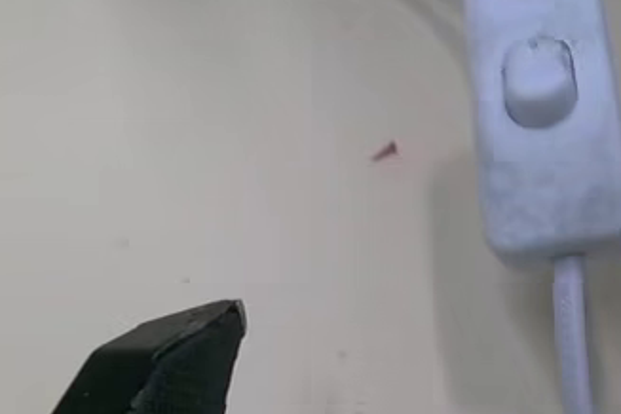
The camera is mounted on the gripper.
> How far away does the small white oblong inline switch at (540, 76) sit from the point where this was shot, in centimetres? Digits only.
13
